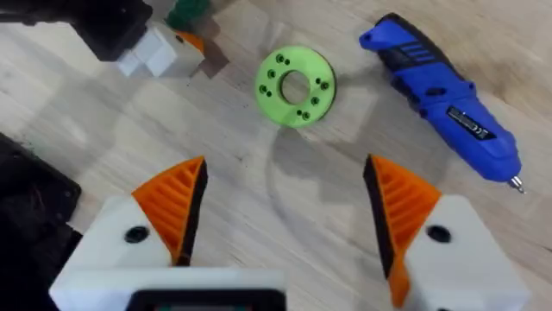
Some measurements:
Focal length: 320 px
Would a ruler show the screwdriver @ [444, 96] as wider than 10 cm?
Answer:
No.
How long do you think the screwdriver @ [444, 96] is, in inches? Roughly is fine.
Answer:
Roughly 8 in.
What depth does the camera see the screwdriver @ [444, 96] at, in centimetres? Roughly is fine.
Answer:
Roughly 30 cm.
